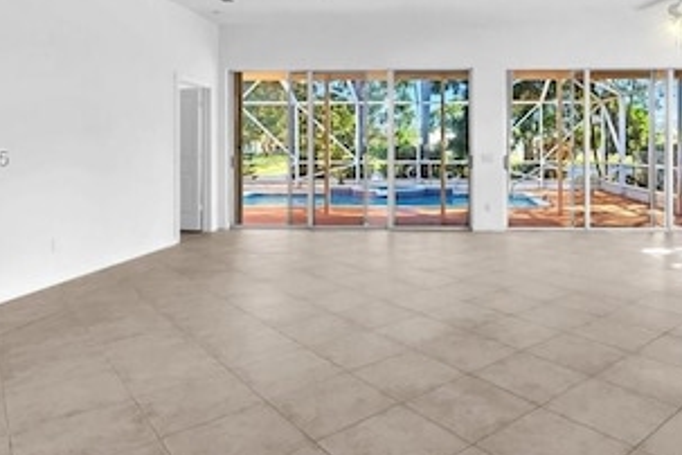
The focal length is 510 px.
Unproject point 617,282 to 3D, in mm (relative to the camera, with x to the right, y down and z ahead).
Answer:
(2518, 484, 4253)

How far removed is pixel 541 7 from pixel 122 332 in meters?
5.74

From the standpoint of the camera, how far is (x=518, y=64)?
681 centimetres

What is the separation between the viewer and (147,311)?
13.9ft

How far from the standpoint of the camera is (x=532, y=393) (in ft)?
8.05

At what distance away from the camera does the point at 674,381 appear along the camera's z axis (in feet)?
7.94

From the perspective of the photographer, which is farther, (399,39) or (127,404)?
(399,39)

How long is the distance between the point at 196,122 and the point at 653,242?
659cm

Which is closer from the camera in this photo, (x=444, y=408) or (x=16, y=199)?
(x=444, y=408)

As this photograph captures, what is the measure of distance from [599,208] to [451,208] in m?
3.07

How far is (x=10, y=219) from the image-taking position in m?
4.74

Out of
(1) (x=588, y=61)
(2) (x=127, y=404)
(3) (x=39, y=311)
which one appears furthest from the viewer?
(1) (x=588, y=61)

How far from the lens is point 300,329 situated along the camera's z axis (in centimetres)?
363

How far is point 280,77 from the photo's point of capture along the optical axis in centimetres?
834

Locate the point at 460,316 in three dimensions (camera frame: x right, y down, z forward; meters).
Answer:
(0.91, 0.61, 3.64)

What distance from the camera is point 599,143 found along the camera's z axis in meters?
10.3

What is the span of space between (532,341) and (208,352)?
6.36 ft

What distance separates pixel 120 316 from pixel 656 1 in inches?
244

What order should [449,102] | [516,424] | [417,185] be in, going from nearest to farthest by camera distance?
1. [516,424]
2. [449,102]
3. [417,185]

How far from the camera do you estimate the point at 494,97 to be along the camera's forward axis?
695 cm

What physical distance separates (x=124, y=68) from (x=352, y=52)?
303cm

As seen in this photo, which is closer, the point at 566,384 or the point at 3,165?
the point at 566,384

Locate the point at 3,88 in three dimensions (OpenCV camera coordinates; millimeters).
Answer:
(-2544, -1156, 4532)
